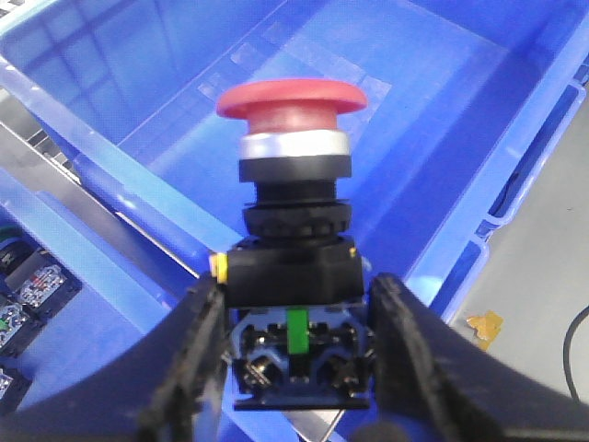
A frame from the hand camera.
(1) What's the depth to the red cap near [306, 103] in cm? Return JSON.
Solution: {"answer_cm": 10.7}
(2) How wide does the red cap near [306, 103] measure in cm? Return JSON.
Solution: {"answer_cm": 1.2}
(3) Quick question, how long is the red cap near [306, 103] in cm? Return JSON.
Solution: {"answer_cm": 3.7}
